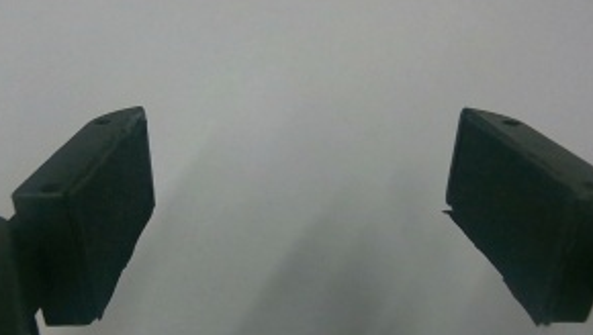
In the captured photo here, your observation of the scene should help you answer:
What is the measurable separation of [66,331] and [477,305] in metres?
0.120

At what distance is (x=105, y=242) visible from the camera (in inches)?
3.14

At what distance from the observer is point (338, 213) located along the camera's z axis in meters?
0.142

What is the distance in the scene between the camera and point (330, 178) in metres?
0.148

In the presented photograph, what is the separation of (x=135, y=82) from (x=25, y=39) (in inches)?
2.91

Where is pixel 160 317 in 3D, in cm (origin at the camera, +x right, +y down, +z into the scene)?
(-4.1, 4.5, 13.1)

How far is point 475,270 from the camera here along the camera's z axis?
12.8 centimetres

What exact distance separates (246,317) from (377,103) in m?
0.086

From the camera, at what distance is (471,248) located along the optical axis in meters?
0.131

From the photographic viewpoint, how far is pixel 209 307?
5.17 inches

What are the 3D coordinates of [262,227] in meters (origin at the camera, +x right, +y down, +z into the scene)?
(-0.011, 0.019, 0.142)

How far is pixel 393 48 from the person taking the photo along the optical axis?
0.570 feet

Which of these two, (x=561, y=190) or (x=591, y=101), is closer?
(x=561, y=190)

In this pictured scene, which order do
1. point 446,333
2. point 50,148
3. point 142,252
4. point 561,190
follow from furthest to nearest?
point 50,148, point 142,252, point 446,333, point 561,190

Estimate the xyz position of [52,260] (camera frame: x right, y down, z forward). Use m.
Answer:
(-0.040, 0.015, 0.071)

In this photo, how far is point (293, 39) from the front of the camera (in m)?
0.183

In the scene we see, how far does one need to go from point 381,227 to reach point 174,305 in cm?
6.7

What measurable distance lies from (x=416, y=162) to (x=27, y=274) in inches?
4.53

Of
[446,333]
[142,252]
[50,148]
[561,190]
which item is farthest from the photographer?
[50,148]

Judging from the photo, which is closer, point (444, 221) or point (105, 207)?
point (105, 207)

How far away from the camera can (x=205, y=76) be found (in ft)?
0.587

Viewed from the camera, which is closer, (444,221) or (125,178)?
(125,178)
